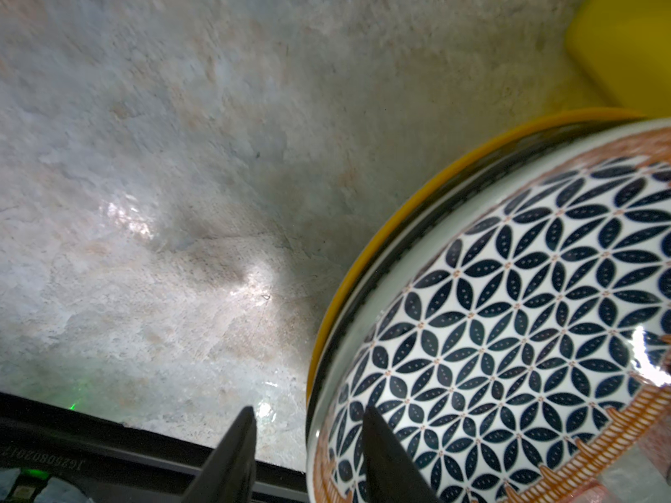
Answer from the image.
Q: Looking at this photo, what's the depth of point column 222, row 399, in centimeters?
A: 14.6cm
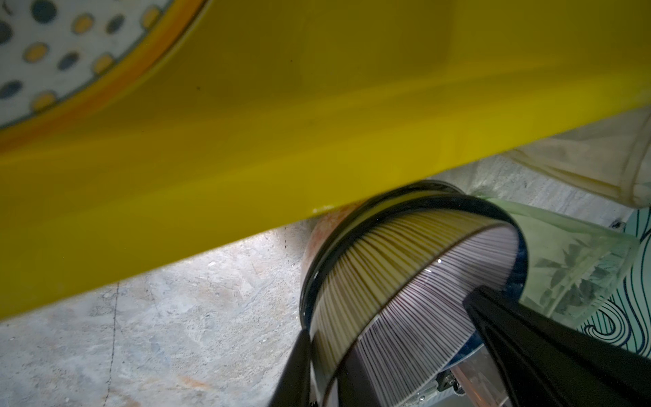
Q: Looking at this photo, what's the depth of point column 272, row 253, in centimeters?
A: 16.2cm
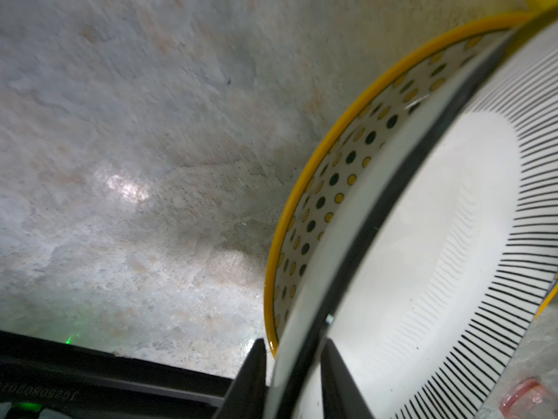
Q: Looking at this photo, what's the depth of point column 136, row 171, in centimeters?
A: 10.3cm
